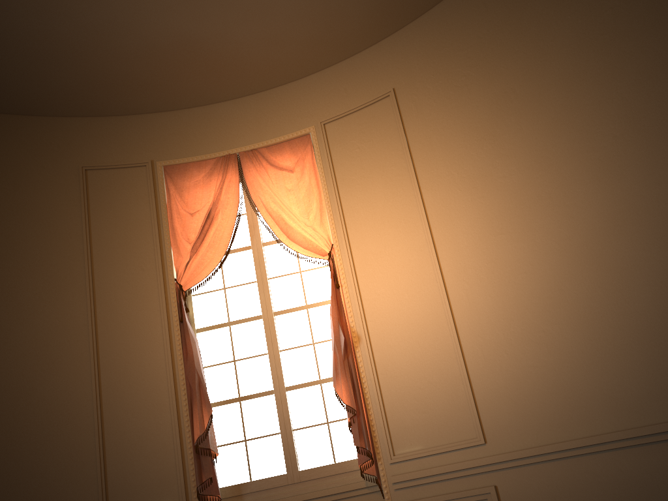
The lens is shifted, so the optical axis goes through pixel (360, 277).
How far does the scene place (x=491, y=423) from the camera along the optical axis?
3.83 meters

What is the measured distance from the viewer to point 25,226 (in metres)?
4.48

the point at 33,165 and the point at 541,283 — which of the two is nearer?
the point at 541,283

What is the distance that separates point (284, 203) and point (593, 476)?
3.04 meters

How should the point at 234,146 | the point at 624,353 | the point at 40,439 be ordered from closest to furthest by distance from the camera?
1. the point at 624,353
2. the point at 40,439
3. the point at 234,146

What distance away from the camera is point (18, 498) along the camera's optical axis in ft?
12.6

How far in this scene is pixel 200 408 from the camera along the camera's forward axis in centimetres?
419

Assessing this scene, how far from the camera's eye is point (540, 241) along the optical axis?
12.4 feet

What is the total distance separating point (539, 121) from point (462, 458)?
7.60 feet

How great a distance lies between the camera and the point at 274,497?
14.1ft

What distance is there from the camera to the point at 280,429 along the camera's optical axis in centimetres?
446

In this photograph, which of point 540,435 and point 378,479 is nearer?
point 540,435

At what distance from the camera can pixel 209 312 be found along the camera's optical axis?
4.80 metres

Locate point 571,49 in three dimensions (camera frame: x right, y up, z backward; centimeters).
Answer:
(136, 146, -372)

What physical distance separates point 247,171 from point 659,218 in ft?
10.4

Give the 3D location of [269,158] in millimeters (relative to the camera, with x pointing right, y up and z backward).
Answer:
(-782, 1015, -4934)

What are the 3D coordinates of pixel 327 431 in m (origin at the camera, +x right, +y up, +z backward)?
(-0.25, -1.18, -4.44)

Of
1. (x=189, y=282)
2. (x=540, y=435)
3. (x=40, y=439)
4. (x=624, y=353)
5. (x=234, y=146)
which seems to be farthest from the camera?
(x=234, y=146)

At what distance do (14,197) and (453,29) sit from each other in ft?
12.0

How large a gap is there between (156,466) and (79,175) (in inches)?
95.4

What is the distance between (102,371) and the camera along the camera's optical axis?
430cm

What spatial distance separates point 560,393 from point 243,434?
237cm

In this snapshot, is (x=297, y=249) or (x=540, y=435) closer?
(x=540, y=435)
